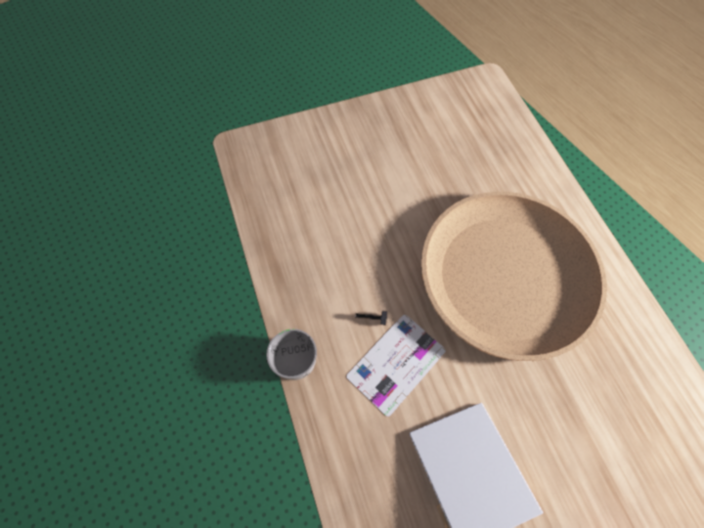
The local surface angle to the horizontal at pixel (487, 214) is 25°.
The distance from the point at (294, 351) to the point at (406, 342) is 4.3 inches.
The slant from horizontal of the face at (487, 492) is 11°.
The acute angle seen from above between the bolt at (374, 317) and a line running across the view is 5°.
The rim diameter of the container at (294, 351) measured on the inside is 1.7 inches.
